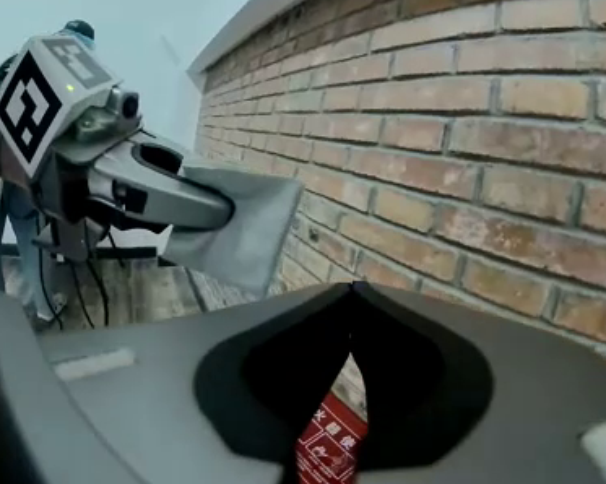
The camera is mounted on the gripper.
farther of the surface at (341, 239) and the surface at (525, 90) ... the surface at (341, 239)
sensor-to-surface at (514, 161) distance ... 210 mm
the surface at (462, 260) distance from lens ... 289 mm
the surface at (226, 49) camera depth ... 940 mm
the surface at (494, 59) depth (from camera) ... 191 mm
